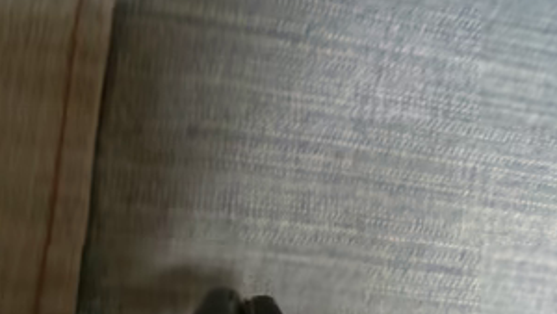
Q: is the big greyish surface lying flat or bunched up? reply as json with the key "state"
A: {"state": "flat"}
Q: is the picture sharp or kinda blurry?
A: kinda blurry
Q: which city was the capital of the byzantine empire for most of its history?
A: constantinople
Q: Pixel 340,300 — depth?
A: Judging by eye, pixel 340,300 is 5.0 inches from the camera.
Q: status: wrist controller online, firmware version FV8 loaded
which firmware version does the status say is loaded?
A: FV8
Q: How far apart are the flat denim at pixel 448,86 and pixel 340,300 in real space, point to point?
A: Between the flat denim at pixel 448,86 and pixel 340,300, the distance is 1.9 inches.
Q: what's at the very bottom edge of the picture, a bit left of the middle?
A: dark gripper tips
